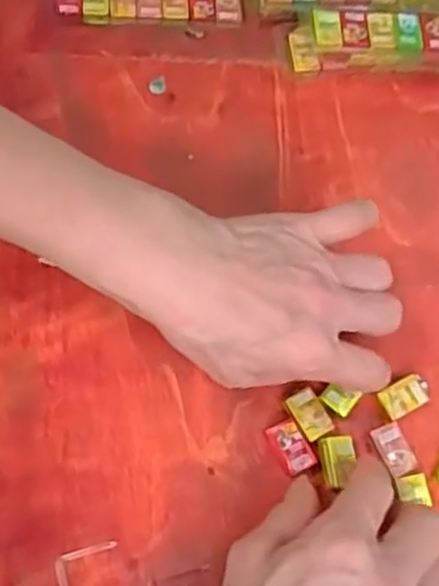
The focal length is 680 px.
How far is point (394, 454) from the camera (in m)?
0.352
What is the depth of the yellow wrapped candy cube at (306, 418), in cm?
35.8
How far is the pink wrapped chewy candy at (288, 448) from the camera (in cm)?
35.4
